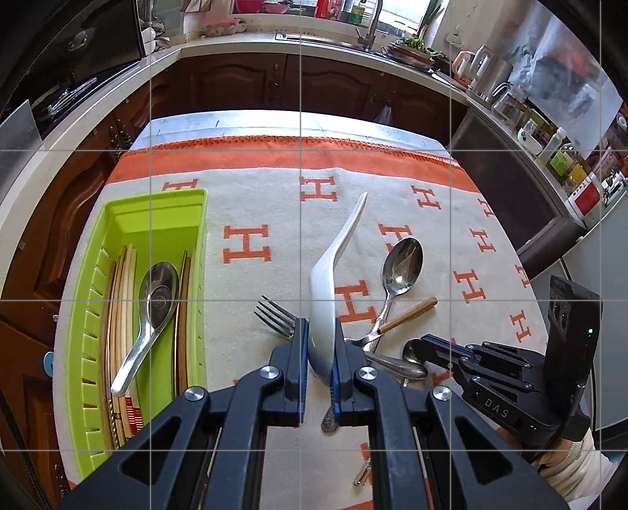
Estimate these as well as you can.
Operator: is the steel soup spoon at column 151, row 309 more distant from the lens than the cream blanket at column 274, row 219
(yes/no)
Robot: No.
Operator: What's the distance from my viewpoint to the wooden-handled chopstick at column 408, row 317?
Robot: 21.2cm.
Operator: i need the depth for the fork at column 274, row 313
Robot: 19.8cm.
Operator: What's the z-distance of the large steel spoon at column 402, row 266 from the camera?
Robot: 23.1cm.
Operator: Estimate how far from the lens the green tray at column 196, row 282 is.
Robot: 15.3cm.
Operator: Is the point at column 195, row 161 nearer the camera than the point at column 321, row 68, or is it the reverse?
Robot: The point at column 195, row 161.
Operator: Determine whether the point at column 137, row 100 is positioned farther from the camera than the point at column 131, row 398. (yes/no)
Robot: Yes.
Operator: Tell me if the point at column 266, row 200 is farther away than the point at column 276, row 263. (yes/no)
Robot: Yes.
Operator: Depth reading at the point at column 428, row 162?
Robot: 40.0cm.
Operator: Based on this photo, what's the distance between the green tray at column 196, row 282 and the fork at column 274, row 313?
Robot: 7.2cm.
